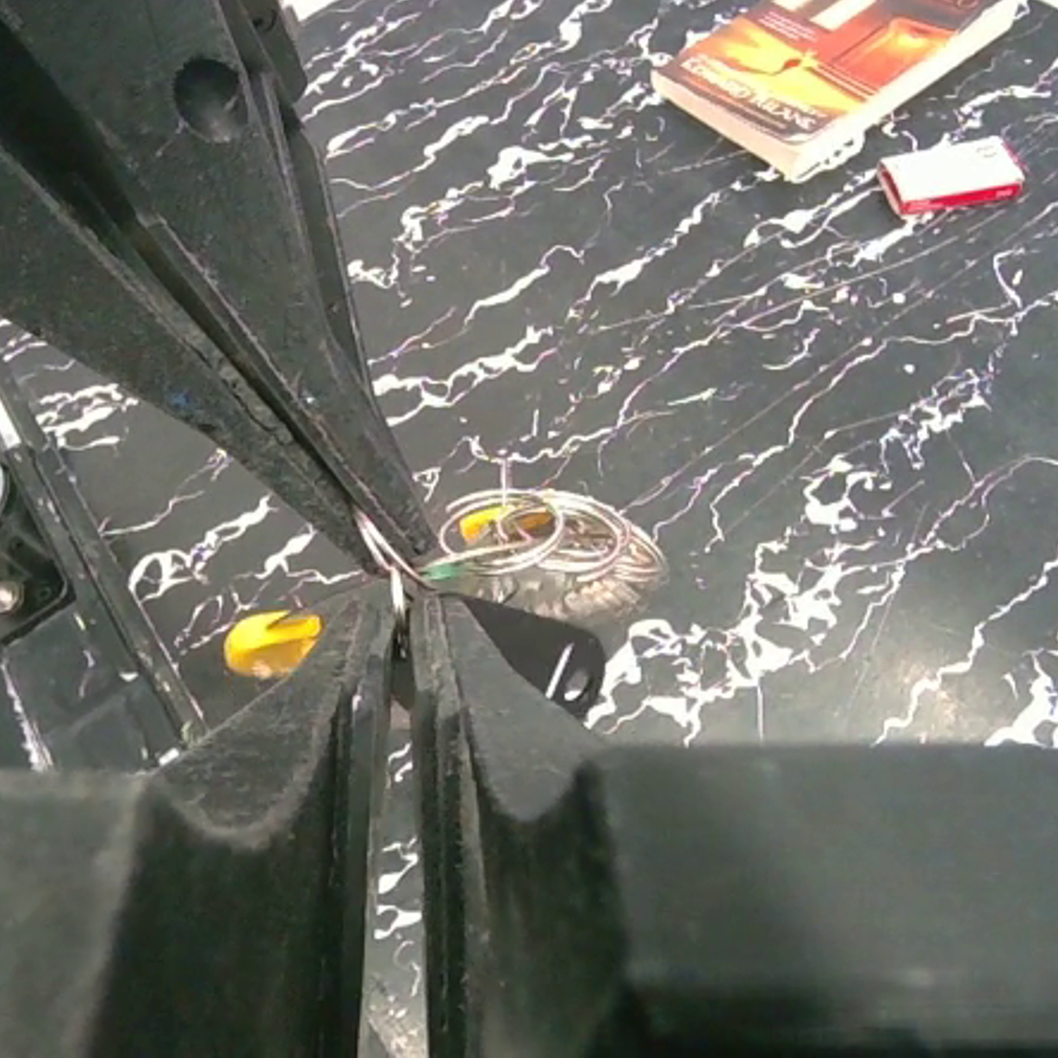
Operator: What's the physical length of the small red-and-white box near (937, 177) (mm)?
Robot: 76 millimetres
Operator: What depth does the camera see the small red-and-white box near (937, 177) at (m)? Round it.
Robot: 0.55 metres
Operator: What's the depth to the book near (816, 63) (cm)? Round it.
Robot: 60 centimetres
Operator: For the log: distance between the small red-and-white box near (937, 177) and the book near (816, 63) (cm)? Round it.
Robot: 12 centimetres
